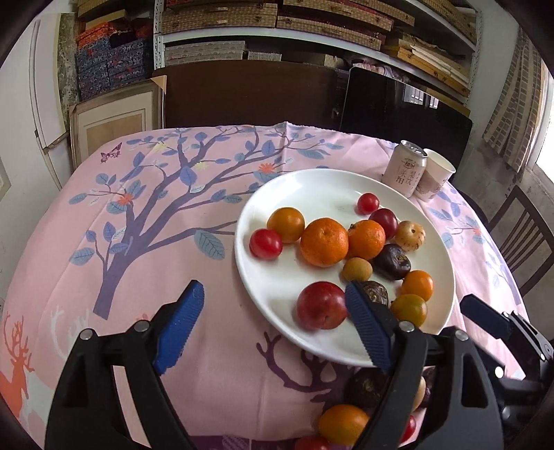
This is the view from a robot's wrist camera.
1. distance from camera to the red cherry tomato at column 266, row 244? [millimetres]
It's 190 mm away.
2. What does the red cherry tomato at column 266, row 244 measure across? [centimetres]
Just about 3.0 cm.
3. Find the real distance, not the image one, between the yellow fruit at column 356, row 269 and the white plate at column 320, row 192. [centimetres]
My estimate is 13.0 cm.
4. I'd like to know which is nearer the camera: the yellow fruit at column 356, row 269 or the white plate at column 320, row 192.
Closer: the yellow fruit
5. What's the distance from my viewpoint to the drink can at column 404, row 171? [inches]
Estimated at 11.5 in.
